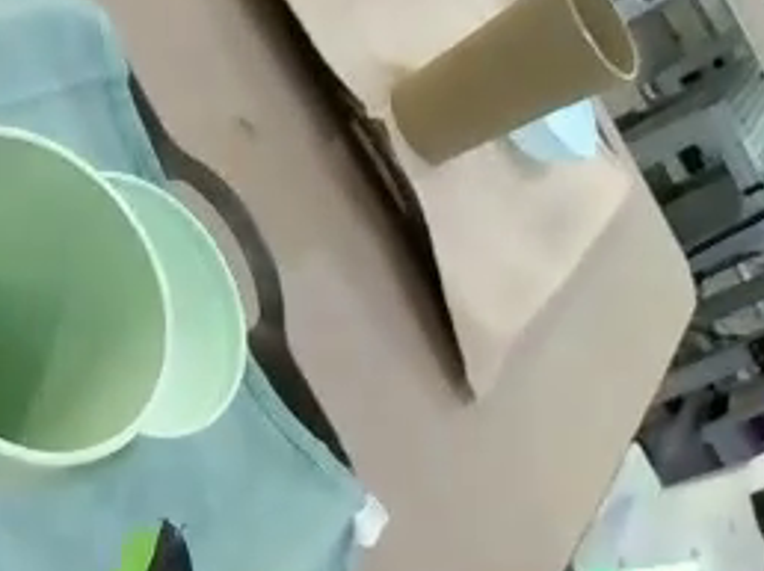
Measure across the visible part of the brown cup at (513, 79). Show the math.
True size ≈ 7.5 cm
Opposite edges: (486, 25), (534, 121)
Size in pixels = sqrt((534 - 486)^2 + (121 - 25)^2) = 107 px
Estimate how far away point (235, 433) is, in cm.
49.5
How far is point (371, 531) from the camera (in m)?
0.513
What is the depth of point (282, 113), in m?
0.661
